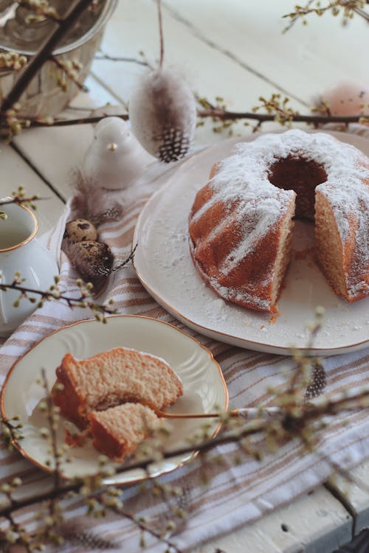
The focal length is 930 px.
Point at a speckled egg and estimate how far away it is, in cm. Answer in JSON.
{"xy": [91, 259], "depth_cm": 73.6}
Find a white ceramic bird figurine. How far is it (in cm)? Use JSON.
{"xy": [114, 156], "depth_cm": 82.2}
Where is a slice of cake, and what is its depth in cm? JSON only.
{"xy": [114, 383], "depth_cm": 63.0}
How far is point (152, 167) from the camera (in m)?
0.85
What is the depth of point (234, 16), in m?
1.10
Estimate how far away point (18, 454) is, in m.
0.63
